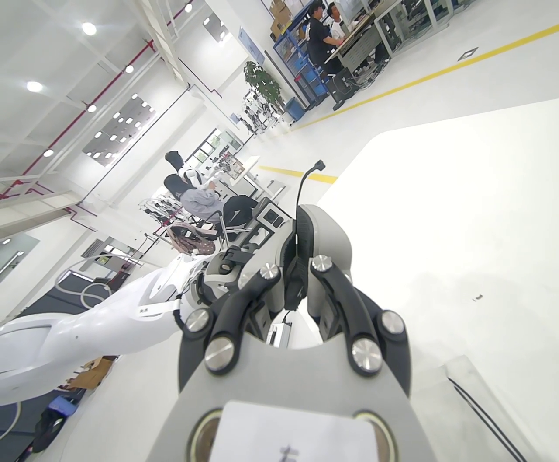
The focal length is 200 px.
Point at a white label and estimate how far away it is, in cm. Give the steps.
Pixel: (251, 432)
Edges: (217, 431), (374, 431)
Apparent size = 374 − 217 = 157 px
True size ≈ 3.7 cm
Depth = focal length × true size / apparent size = 200 × 3.7 / 157 = 4.7 cm
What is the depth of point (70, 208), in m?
5.05
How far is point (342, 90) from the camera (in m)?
3.52
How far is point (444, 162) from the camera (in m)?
0.41
